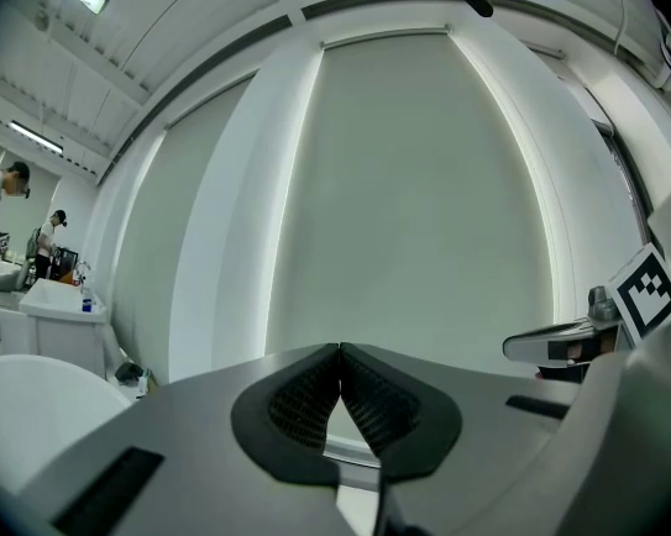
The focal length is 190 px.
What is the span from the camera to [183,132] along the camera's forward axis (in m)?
1.13

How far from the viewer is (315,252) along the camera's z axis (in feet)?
1.81

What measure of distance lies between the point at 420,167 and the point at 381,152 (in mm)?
140

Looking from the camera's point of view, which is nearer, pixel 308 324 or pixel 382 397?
pixel 382 397

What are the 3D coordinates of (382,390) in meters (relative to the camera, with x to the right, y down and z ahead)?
(0.019, 0.050, 0.067)

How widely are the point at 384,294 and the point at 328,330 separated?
7.32 inches

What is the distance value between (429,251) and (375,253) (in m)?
0.15

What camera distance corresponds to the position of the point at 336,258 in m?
0.53

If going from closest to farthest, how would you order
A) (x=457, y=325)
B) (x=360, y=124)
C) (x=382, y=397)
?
(x=382, y=397) < (x=457, y=325) < (x=360, y=124)

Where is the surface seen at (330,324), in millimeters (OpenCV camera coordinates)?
(-14, 158, 513)

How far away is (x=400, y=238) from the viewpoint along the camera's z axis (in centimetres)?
48.9

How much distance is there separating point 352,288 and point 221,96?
1850 mm

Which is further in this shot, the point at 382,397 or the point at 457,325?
the point at 457,325

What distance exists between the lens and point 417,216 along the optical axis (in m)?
0.48

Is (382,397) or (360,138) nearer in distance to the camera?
(382,397)

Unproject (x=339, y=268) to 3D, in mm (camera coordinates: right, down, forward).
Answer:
(10, 2, 527)

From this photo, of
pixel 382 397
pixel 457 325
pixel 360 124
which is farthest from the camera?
pixel 360 124

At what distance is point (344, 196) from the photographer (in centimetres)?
55.0

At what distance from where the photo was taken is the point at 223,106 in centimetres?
99.9

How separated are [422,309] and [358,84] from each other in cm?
95.4

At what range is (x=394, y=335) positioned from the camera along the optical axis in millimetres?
461

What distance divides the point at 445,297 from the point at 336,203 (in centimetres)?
41.1

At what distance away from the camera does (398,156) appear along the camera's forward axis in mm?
520
